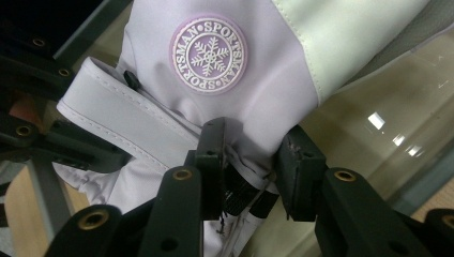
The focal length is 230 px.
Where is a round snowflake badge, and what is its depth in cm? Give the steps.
Location: (208, 55)
Opposite edges: (171, 54), (245, 54)
Apparent size = 245 − 171 = 74 px
Actual size ≈ 2.8 cm
Depth = focal length × actual size / apparent size = 230 × 2.8 / 74 = 8.7 cm
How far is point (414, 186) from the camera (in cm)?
13.4
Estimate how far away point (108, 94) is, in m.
0.09
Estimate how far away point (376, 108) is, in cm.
15.1
